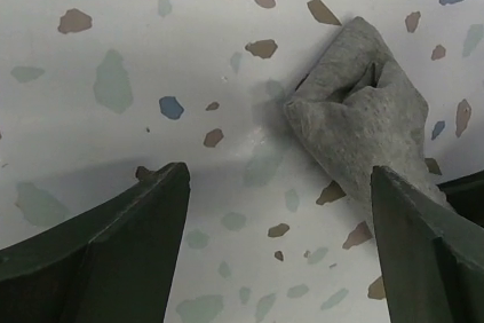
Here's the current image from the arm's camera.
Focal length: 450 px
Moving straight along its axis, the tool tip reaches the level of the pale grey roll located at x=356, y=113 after 1 in.
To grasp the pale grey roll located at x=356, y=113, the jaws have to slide right.
